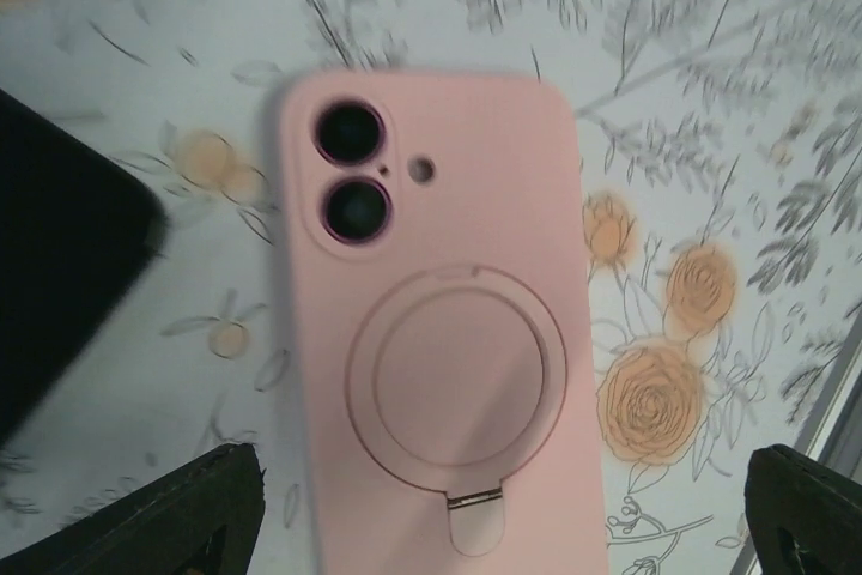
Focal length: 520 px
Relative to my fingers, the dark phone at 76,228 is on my left.
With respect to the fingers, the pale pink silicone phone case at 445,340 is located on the left.
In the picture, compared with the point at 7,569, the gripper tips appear higher.
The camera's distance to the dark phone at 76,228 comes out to 4 in.
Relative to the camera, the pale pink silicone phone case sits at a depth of 5 in.
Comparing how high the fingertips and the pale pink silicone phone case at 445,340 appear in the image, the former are lower.
